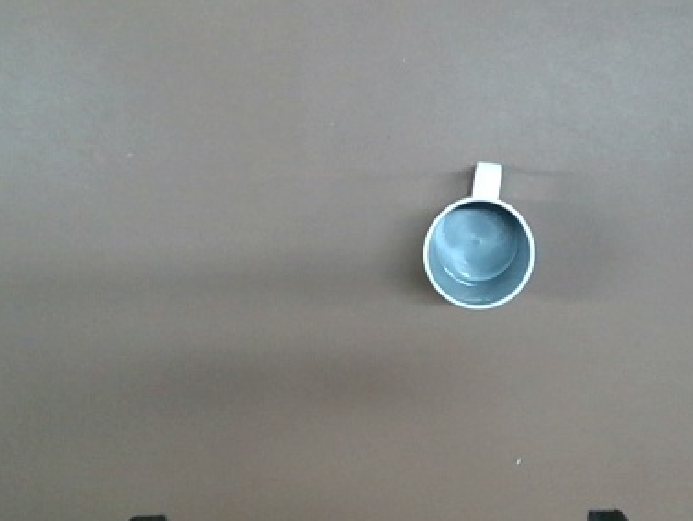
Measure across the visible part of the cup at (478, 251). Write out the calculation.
Actual span ≈ 9.4 cm
Edges: (456, 202), (502, 303)
Span in the image = √((502 - 456)² + (303 - 202)²) = 111 px
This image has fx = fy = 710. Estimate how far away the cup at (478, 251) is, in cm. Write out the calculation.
Distance from the camera = focal length × actual span / span in the image = 710 × 9.4 / 111 = 60.1 cm
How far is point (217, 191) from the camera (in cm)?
62.8
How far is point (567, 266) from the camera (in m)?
0.619
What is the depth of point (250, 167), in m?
0.623
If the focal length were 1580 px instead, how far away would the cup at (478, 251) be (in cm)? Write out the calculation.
Distance from the camera = focal length × actual span / span in the image = 1580 × 9.4 / 111 = 133.8 cm
